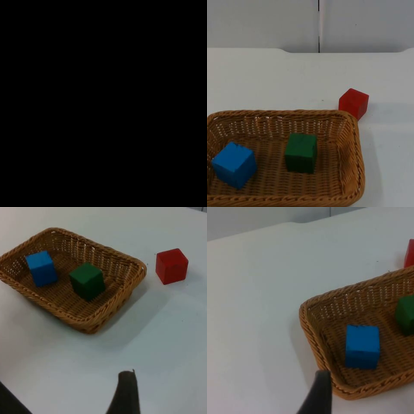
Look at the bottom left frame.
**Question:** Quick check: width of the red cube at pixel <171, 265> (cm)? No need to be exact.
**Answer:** 7 centimetres

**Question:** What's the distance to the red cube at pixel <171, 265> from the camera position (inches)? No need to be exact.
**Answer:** 21 inches

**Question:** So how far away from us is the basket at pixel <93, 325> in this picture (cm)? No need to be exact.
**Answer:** 46 centimetres

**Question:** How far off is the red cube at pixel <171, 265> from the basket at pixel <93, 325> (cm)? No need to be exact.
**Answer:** 20 centimetres

